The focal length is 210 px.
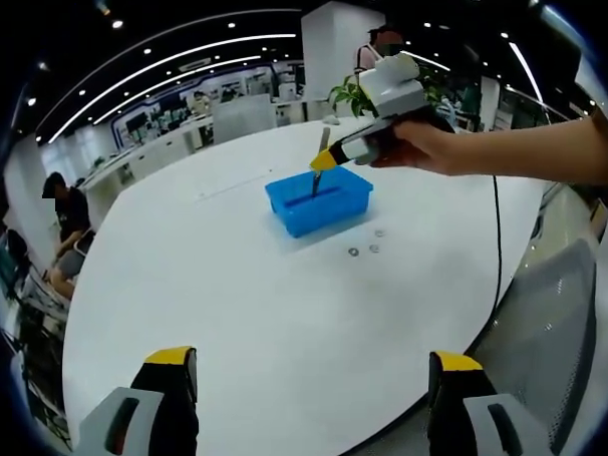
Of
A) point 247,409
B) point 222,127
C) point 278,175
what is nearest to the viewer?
point 247,409

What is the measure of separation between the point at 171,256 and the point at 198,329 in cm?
18.6

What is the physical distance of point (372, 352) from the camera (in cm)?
19.6

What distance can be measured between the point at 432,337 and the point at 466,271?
0.446 ft

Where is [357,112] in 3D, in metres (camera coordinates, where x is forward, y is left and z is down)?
(0.695, -0.194, -0.438)

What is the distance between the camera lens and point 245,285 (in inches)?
11.37

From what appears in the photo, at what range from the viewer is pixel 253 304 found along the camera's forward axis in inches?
10.34

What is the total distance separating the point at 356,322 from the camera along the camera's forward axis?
0.228 m

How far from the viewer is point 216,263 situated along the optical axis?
1.078ft

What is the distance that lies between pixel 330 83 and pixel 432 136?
2.845m

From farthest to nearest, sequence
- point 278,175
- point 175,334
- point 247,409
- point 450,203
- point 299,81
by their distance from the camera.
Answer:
1. point 299,81
2. point 278,175
3. point 450,203
4. point 175,334
5. point 247,409

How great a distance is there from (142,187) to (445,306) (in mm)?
1046

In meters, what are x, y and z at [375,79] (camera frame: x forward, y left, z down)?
(0.187, -0.077, -0.170)

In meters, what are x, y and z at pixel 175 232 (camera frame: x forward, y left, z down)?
(0.415, 0.291, 0.003)

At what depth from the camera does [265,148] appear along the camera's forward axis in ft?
2.509

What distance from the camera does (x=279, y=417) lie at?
0.149 m

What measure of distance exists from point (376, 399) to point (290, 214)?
270 mm

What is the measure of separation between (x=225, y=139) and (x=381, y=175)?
1.230 m

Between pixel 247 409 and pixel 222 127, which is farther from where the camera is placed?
pixel 222 127

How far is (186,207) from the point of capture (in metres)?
0.491

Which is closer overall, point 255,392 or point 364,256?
point 255,392

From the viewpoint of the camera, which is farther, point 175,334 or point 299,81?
point 299,81

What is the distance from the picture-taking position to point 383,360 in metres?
0.186
